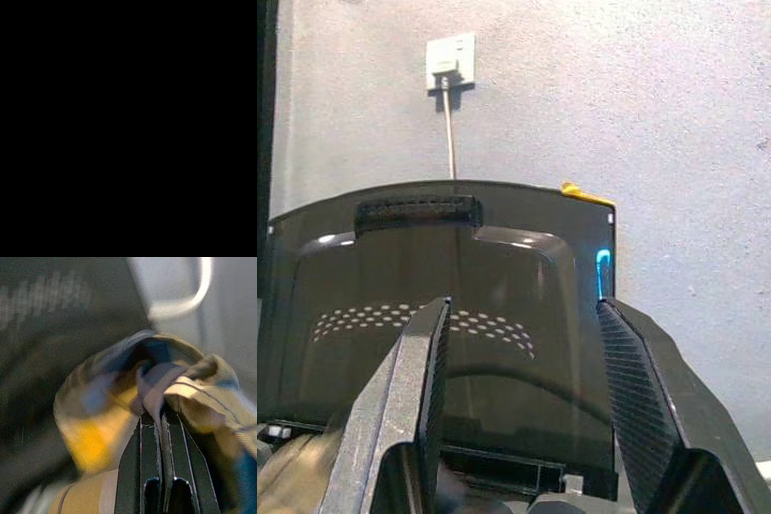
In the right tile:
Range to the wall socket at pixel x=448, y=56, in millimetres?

651 mm.

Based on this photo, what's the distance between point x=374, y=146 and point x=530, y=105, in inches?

10.1 in.

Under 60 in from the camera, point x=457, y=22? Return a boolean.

True

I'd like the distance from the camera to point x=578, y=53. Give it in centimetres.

60.9 cm.

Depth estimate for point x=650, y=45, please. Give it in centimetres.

58.8 cm.

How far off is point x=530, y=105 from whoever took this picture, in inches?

24.3 in.

